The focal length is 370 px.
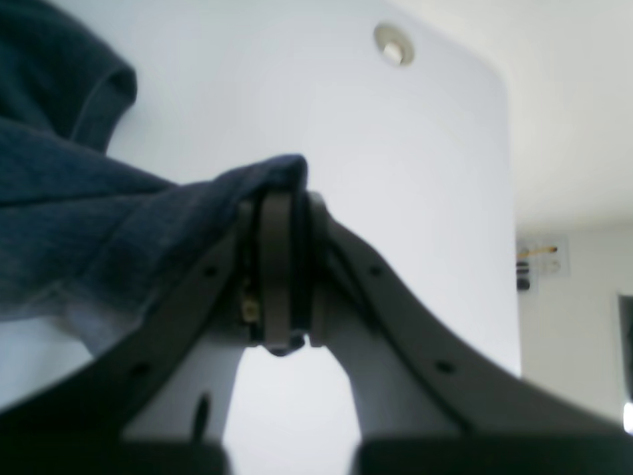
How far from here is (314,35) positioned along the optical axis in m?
0.410

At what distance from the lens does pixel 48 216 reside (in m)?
0.124

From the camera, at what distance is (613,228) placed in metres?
1.199

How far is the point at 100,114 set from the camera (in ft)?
0.814

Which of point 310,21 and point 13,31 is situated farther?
point 310,21

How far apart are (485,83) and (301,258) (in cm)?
59.0

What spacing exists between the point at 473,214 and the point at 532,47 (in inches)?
13.11

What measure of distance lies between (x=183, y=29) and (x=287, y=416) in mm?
355

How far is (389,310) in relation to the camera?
0.072m

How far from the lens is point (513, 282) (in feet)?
1.670

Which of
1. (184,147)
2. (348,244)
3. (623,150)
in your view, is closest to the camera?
(348,244)

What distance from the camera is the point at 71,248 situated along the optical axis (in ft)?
0.411

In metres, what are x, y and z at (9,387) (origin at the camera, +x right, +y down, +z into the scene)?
(-0.195, 0.095, 0.218)

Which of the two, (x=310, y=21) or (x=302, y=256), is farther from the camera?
(x=310, y=21)

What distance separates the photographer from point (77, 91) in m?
0.230

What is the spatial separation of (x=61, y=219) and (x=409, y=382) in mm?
128

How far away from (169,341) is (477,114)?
57.8 cm

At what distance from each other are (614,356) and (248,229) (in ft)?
4.801

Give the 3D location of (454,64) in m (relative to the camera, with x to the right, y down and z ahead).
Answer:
(0.198, -0.250, 0.540)

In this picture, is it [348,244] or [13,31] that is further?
[13,31]

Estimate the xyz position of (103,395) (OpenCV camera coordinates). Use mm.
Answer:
(-30, 23, 50)

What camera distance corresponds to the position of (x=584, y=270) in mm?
1253

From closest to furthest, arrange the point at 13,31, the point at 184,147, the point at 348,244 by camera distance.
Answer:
1. the point at 348,244
2. the point at 13,31
3. the point at 184,147
